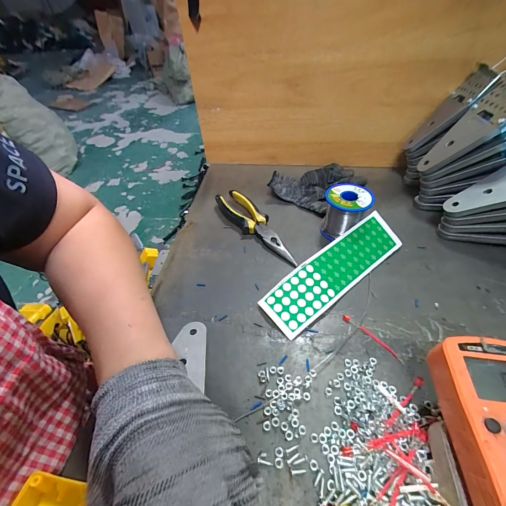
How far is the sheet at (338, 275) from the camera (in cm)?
34.6
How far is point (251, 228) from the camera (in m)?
0.406
